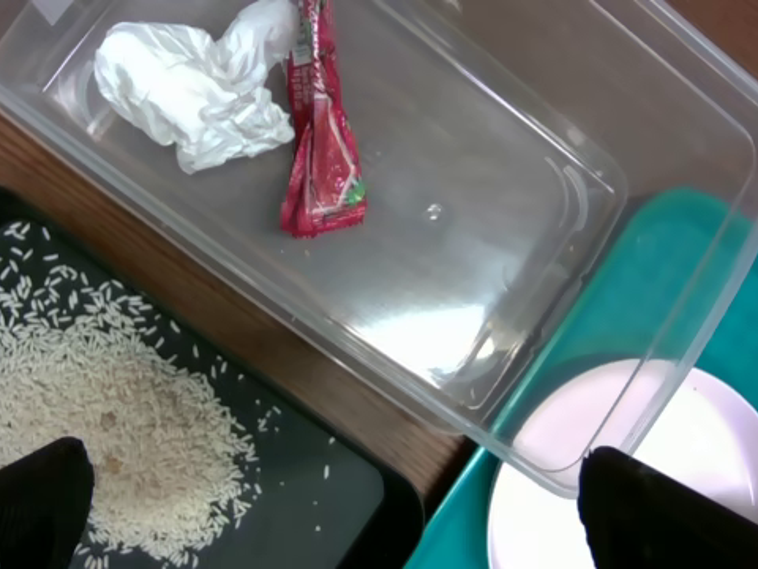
Vertical fingertip aim correction toward the white tissue (wrist cam)	up
the black tray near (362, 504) in-plane fingertip correction	right by 1cm / down by 16cm
the white tissue left or right of hand	left
fingertips to the white tissue along approach axis	17cm
fingertips → the red wrapper	17cm
forward reach from the fingertips to the black tray	13cm
